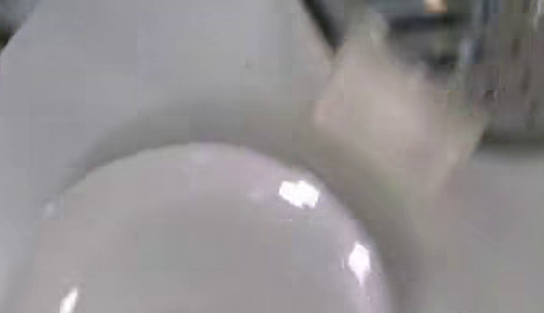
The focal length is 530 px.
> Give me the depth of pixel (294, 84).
46.6 cm
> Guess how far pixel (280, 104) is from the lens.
46.5 cm
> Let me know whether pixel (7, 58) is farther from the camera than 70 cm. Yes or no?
no
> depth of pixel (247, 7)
47.1 cm
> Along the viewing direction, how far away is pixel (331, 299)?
44.3 cm
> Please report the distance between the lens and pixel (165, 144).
46.0 cm
